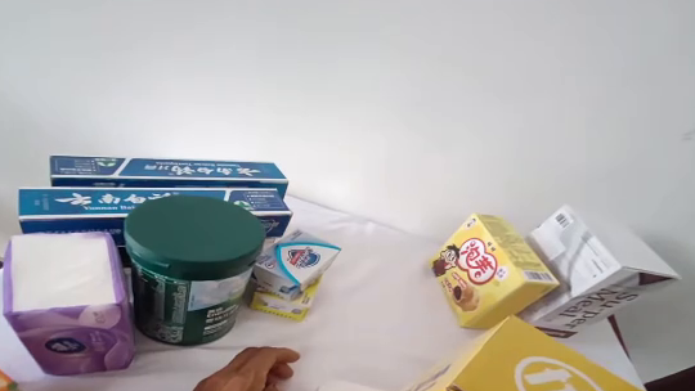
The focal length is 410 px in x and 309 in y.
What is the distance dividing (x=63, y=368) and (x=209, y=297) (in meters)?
0.145

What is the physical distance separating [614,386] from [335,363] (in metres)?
0.228

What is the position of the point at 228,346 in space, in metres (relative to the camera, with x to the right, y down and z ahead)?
(-0.114, 0.189, 0.356)

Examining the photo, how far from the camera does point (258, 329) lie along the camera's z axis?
15.23 inches

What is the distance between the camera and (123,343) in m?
0.275

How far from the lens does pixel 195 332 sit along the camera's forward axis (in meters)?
0.329

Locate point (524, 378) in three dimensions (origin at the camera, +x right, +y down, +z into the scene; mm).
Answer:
(91, 121, 198)

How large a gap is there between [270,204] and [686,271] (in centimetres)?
77.0

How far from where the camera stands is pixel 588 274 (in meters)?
0.453

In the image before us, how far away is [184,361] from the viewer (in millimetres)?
324

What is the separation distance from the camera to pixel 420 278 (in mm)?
547

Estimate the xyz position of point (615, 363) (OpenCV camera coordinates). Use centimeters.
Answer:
(34.0, 28.0, 51.3)

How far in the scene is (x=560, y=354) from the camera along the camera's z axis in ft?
0.746

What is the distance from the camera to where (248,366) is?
28.2 cm

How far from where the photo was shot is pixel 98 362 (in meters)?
0.281

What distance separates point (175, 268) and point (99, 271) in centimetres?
5.7
